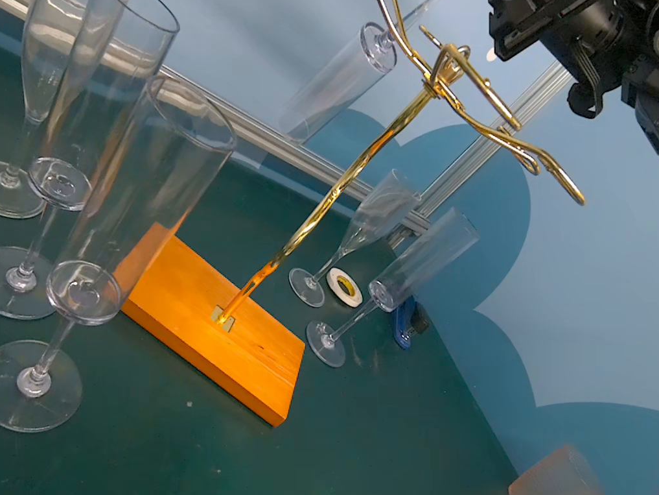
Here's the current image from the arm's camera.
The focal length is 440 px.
the camera and the point at [509, 385] less than 50 cm apart?
a. No
b. Yes
-> a. No
What's the camera depth reading for the point at [614, 198]?
a. 38.7 cm
b. 81.5 cm
c. 361.3 cm
d. 171.6 cm
-> b. 81.5 cm
Let me check the distance from the point at [439, 4] to the point at [614, 198].
a. 72.6 cm
b. 44.1 cm
-> b. 44.1 cm
